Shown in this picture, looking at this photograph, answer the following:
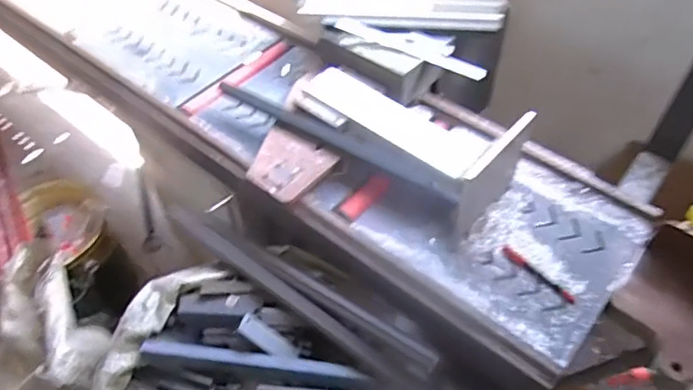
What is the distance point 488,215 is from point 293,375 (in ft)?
1.417

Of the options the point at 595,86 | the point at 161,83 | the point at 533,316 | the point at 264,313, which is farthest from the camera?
the point at 595,86

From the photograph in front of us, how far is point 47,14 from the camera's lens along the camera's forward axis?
140.1 centimetres

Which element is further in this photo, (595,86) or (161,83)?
(595,86)

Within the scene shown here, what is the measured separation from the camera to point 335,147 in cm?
104.5

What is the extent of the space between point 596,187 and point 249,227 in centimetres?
68.2

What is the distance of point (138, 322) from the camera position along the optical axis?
89.8cm

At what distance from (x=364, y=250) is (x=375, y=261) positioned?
0.028m

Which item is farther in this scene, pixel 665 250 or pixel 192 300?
pixel 192 300

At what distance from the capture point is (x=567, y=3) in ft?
4.936

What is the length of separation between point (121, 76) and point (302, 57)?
40.9cm

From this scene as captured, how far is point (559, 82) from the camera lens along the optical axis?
1629 millimetres

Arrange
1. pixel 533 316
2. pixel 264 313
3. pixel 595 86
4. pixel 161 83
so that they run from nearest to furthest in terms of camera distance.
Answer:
1. pixel 533 316
2. pixel 264 313
3. pixel 161 83
4. pixel 595 86

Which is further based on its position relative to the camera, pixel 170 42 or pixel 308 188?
pixel 170 42

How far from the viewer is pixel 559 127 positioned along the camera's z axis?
1672 mm

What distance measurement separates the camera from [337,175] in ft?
3.458

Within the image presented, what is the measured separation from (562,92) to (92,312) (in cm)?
152.9

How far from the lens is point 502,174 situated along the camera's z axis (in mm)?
960

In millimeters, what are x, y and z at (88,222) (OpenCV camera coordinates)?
(-652, 70, 1397)

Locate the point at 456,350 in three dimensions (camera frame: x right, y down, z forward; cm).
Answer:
(27.3, 38.8, 137.8)

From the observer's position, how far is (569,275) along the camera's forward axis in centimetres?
90.9

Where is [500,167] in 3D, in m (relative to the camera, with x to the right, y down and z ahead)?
(0.256, -0.046, 0.924)

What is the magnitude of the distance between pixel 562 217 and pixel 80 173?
1768 mm
